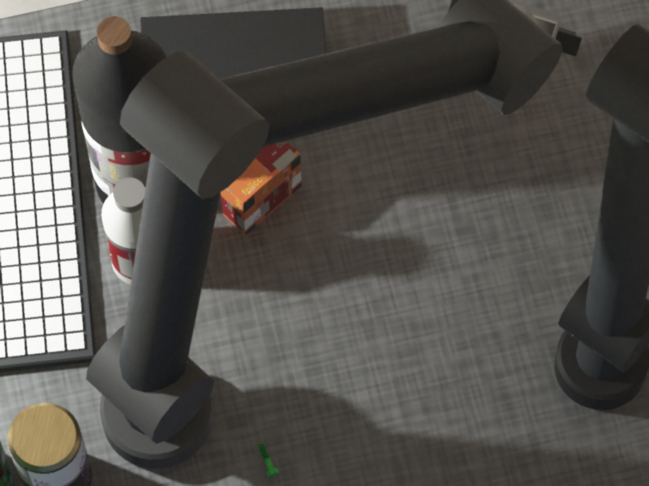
dist the can at pixel <49, 447> to the box at pixel <262, 186>? Measure in feet. Just the number. 1.1
The bolt at pixel <268, 461> and the spot at <143, 446>: distance? Measure in feet. Just the number. 0.4
The spot at <17, 424> — depth? Measure in feet. Just the number. 7.7
Say the depth of the spot at <143, 446>. Measure in feet. Just the number. 8.0
